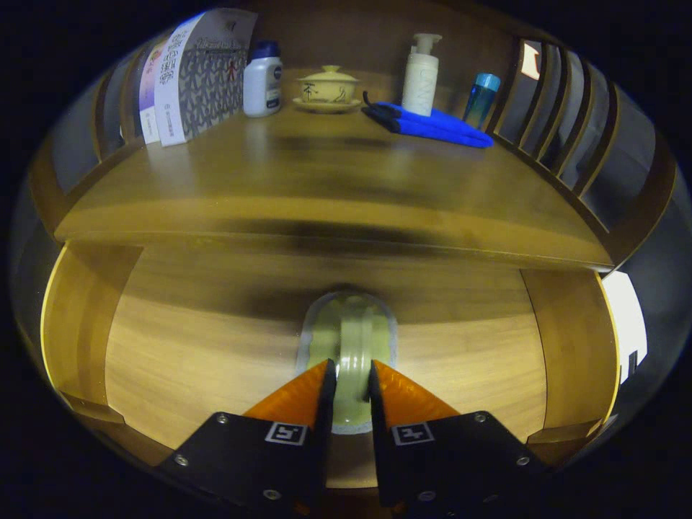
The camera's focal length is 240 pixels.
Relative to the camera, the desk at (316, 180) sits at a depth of 13.4 cm.
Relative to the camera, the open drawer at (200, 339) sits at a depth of 16.6 cm.
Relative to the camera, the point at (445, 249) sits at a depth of 11.1 cm.
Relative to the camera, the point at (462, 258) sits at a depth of 11.5 cm.
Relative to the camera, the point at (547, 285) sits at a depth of 19.9 cm.
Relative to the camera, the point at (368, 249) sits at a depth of 11.0 cm.
